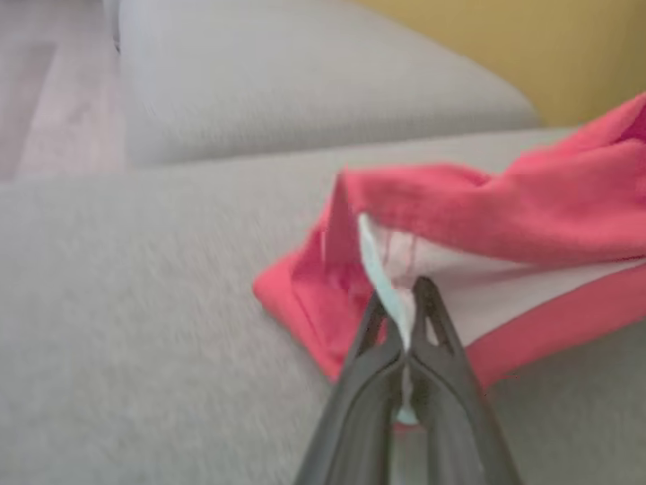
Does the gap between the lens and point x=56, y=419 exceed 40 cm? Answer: nope
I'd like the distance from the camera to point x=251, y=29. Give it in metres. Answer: approximately 0.719 m
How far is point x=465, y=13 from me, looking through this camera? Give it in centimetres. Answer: approximately 82.6 cm
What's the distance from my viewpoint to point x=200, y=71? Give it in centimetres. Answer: approximately 57.9 cm
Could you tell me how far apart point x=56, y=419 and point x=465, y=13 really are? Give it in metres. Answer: approximately 0.912 m
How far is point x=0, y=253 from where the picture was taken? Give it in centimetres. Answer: approximately 24.6 cm
